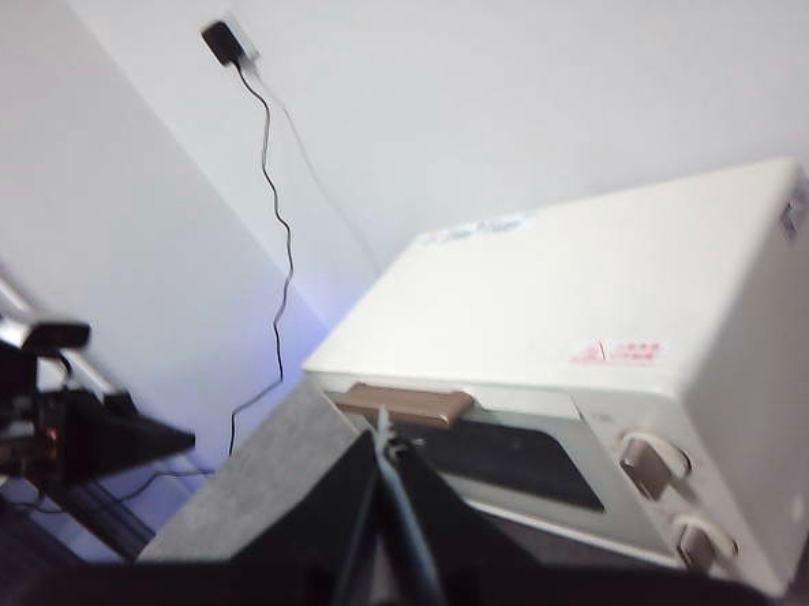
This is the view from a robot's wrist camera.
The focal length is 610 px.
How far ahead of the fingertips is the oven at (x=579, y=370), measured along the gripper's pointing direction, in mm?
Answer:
About 190 millimetres
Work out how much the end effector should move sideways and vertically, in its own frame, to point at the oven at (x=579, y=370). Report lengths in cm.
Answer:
Right by 10.8 centimetres and down by 7.3 centimetres
